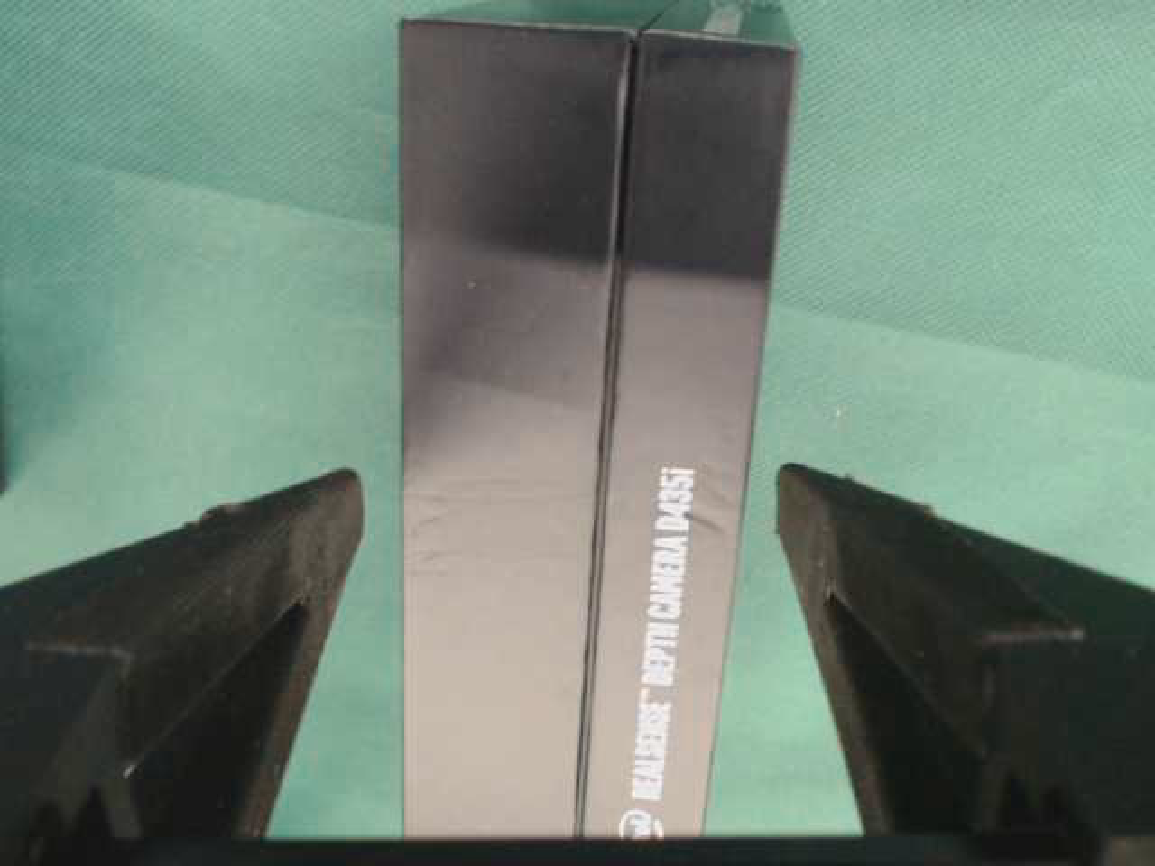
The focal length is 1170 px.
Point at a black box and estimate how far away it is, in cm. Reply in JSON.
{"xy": [587, 435], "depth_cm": 17.0}
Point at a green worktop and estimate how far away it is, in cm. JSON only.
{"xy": [975, 217], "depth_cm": 23.8}
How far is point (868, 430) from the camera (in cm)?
25.8
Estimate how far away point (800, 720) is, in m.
0.289
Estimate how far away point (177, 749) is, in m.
0.113
